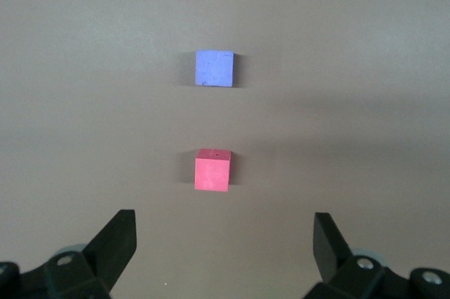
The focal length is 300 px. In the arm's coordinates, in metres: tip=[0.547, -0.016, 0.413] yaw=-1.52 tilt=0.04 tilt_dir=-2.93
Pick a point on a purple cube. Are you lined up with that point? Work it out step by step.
Purple cube: at (214, 68)
Going straight down, the gripper lands at: (237, 120)
Error right in the picture ≈ -0.035 m
Error up in the picture ≈ 0.097 m
Picture right, in the arm's axes = (cos(yaw), sin(yaw)) = (cos(-1.52), sin(-1.52)) = (0.051, -0.999)
Picture up, in the arm's axes = (-sin(yaw), cos(yaw)) = (0.999, 0.051)
Move = error right × picture right + error up × picture up = -0.035 × (0.051, -0.999) + 0.097 × (0.999, 0.051) = (0.095, 0.040) m
Target = tip + move = (0.547, -0.016) + (0.095, 0.040) = (0.642, 0.024) m
Length of the move = √(0.095² + 0.040²) = 0.103 m
Lined up (within 0.02 m)? 0.103 ≥ 0.02, so no
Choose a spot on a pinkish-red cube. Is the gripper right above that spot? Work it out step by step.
Pinkish-red cube: at (212, 170)
Going straight down, the gripper lands at: (237, 120)
Error right in the picture ≈ -0.045 m
Error up in the picture ≈ -0.082 m
Picture right, in the arm's axes = (cos(yaw), sin(yaw)) = (cos(-1.52), sin(-1.52)) = (0.051, -0.999)
Picture up, in the arm's axes = (-sin(yaw), cos(yaw)) = (0.999, 0.051)
Move = error right × picture right + error up × picture up = -0.045 × (0.051, -0.999) + (-0.082) × (0.999, 0.051) = (-0.084, 0.041) m
Target = tip + move = (0.547, -0.016) + (-0.084, 0.041) = (0.463, 0.025) m
Length of the move = √((-0.084)² + 0.041²) = 0.093 m
Lined up (within 0.02 m)? 0.093 ≥ 0.02, so no
